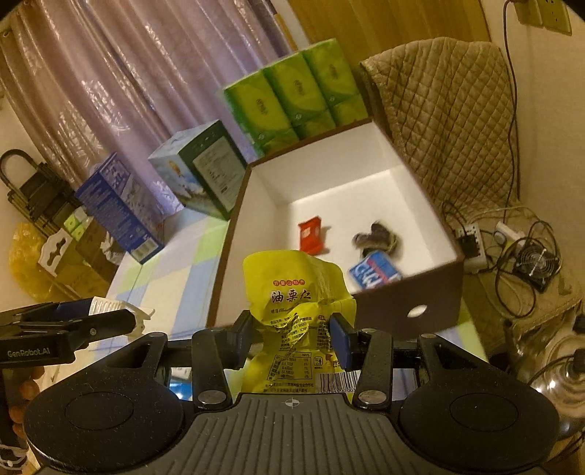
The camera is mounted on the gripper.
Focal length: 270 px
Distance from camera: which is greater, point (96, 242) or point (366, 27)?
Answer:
Point (96, 242).
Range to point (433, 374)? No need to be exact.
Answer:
Roughly 6 cm.
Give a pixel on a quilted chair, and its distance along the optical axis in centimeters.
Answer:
(446, 102), 51 cm
